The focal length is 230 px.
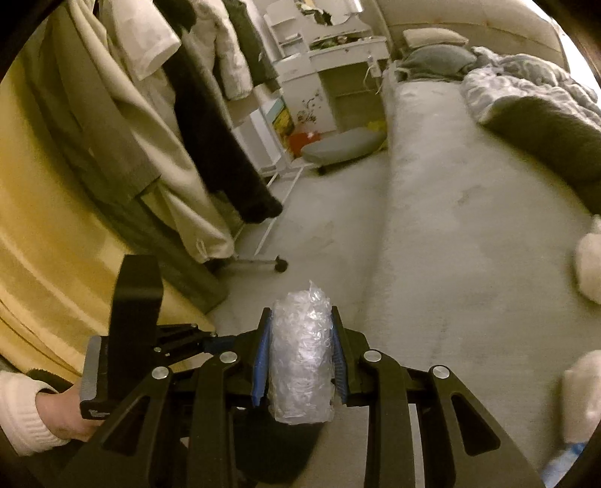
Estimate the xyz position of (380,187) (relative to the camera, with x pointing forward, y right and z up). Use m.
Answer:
(0.964, 0.360, 0.292)

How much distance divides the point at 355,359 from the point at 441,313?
10.7 centimetres

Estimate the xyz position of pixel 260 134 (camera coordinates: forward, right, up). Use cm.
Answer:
(116.6, -22.5, 66.5)

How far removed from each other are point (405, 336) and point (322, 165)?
46.35 inches

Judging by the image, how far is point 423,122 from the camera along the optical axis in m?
0.36

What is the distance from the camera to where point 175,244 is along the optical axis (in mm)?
638

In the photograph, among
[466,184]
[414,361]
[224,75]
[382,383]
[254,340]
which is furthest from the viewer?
[224,75]

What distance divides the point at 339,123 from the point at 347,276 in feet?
3.99

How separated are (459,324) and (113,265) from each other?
670mm

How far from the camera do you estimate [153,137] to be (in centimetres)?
34.4

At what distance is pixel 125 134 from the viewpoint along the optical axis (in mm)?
270

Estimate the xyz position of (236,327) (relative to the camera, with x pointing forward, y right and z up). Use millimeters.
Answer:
(749, -219, -257)

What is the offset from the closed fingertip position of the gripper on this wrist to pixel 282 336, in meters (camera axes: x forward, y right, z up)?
(-0.026, -0.009, -0.002)

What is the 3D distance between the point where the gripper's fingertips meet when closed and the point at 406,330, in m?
0.09

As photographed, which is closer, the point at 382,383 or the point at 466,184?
the point at 382,383

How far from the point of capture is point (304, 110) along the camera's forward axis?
1364 millimetres

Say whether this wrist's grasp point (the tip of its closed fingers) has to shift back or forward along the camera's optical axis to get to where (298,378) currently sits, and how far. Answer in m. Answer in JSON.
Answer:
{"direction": "back", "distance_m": 0.036}

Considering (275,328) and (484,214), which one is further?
(484,214)

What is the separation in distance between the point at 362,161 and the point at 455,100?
0.77m

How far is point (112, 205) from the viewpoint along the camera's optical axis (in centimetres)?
45.3

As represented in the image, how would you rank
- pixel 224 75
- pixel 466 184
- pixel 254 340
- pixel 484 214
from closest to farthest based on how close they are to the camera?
1. pixel 254 340
2. pixel 484 214
3. pixel 466 184
4. pixel 224 75

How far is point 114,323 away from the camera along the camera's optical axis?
0.09 meters

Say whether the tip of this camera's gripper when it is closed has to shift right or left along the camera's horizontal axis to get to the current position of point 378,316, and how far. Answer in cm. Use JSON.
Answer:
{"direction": "right", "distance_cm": 6.5}

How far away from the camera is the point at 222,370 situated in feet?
0.23

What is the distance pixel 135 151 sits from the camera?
295mm

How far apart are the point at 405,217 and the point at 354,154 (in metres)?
1.05

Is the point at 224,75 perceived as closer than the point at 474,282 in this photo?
No
